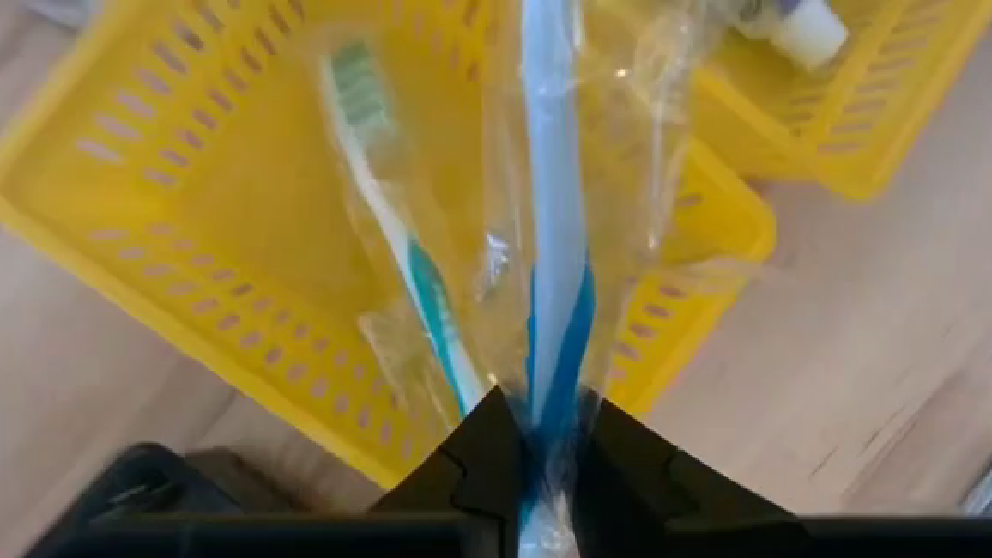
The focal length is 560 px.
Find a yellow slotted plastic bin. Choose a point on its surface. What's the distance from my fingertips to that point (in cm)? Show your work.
Where the fingertips would meet: at (543, 411), depth ≈ 11.0 cm
Yellow slotted plastic bin: at (824, 126), depth ≈ 16.3 cm
Ahead = object depth - fingertip depth = 16.3 - 11.0 = 5.3 cm
Right of the fingertips ≈ 8.9 cm
Down from the fingertips ≈ -7.5 cm
Straight-line distance = sqrt(ahead^2 + right^2 + down^2) = sqrt(5.3^2 + 8.9^2 + (-7.5)^2) = 12.8 cm
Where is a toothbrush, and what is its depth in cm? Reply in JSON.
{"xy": [356, 95], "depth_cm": 15.8}
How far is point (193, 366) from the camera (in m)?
0.176
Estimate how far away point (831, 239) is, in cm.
20.7
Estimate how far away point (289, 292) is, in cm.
17.5
